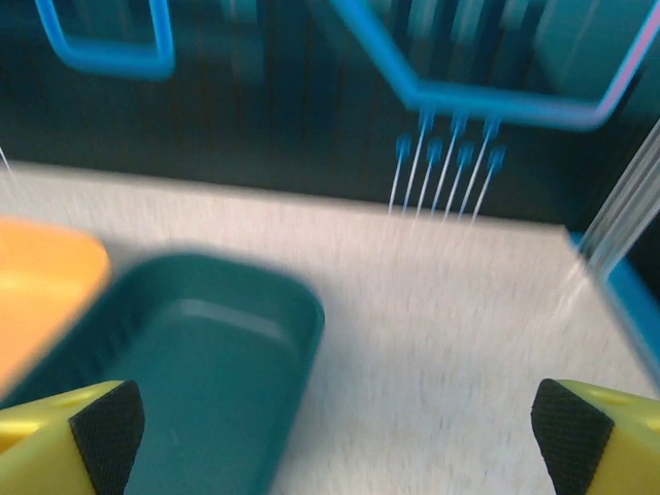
**Question:** How far does the camera sit from point 467,305, in cm?
**Answer:** 41.1

**Question:** How far does the camera sit from point 599,435, in cm?
**Answer:** 7.1

**Question:** How far does the camera sit from point 411,363, in cm?
**Answer:** 35.2

**Question:** How far does the camera sit from point 199,142, in cm?
**Answer:** 48.4

**Question:** How far does the camera sit from point 465,252, in cm?
**Answer:** 47.6

